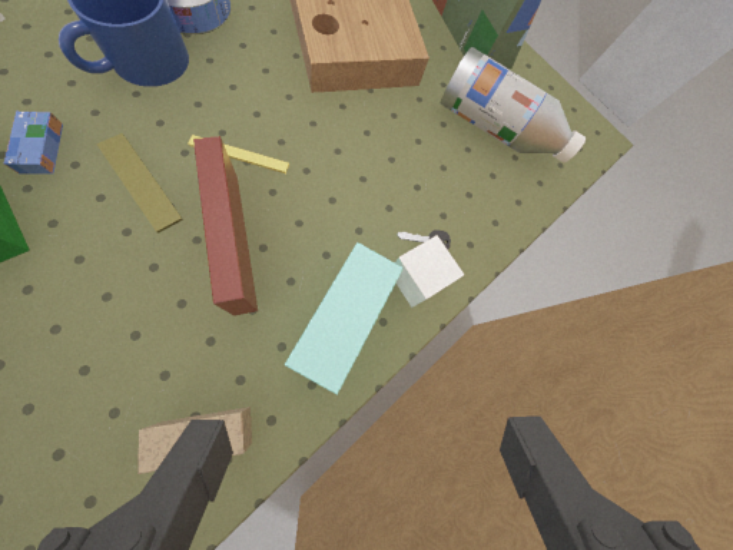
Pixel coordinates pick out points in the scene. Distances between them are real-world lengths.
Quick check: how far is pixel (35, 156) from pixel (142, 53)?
12.8 cm
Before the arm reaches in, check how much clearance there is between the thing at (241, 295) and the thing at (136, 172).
3.2 cm
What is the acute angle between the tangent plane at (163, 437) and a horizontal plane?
0 deg
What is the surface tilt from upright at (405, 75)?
0 deg
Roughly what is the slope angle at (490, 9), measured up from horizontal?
90 deg
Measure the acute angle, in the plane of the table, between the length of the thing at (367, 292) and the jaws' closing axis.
61 deg
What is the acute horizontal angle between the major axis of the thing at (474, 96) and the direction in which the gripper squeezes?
32 deg
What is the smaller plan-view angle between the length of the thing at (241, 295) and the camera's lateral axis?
77 deg
